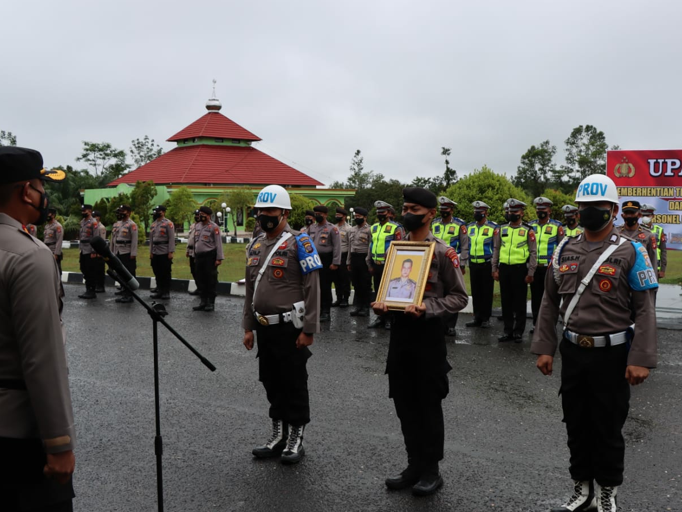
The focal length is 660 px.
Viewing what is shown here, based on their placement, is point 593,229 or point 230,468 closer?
point 593,229

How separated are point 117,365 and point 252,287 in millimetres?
3506

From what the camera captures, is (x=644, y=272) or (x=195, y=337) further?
(x=195, y=337)

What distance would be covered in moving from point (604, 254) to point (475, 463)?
1852 mm

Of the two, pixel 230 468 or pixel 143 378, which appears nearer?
pixel 230 468

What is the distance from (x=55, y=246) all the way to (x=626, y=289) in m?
13.2

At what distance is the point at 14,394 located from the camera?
2556 mm

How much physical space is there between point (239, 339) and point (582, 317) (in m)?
6.44

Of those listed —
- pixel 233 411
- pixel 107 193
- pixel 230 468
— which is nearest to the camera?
pixel 230 468

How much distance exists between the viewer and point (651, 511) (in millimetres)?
3980

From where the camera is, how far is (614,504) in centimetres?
380

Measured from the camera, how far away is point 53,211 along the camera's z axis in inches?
516

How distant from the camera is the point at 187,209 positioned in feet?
148

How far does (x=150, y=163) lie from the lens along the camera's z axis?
65.4 metres

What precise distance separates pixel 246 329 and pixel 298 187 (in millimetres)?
56753

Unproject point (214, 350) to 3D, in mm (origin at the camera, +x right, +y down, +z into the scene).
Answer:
(-1654, 1240, 8884)

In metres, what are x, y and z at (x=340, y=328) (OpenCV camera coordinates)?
(0.00, 1.15, 10.67)

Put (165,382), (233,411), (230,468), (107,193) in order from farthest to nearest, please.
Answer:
1. (107,193)
2. (165,382)
3. (233,411)
4. (230,468)

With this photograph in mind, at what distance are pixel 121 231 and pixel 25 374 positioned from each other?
12650 millimetres

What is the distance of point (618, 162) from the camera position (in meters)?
12.8

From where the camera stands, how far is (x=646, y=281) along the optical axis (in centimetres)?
382

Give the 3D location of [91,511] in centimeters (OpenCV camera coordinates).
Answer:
(-153, 157, 420)

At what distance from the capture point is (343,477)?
4.59m
